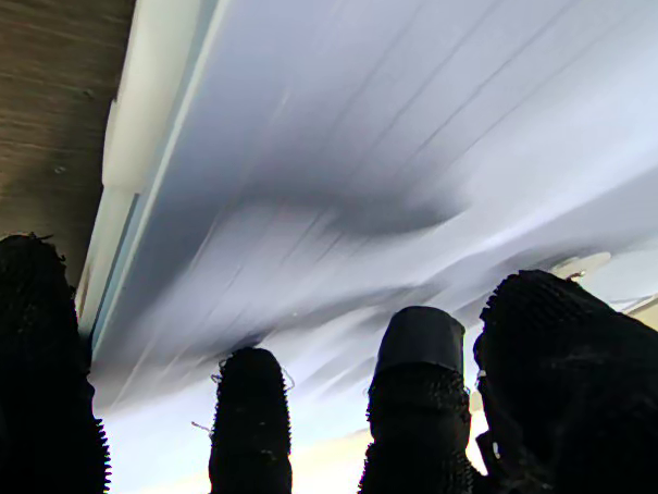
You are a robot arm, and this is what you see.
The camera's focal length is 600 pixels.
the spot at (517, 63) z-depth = 8.3 cm.
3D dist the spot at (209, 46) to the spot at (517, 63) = 4.3 cm.
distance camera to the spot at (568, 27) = 8.1 cm.
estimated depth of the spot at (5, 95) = 8.0 cm.
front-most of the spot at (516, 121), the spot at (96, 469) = The spot at (96, 469).
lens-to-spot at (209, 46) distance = 6.1 cm.
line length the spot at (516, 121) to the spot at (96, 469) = 7.9 cm.
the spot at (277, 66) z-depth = 6.7 cm.
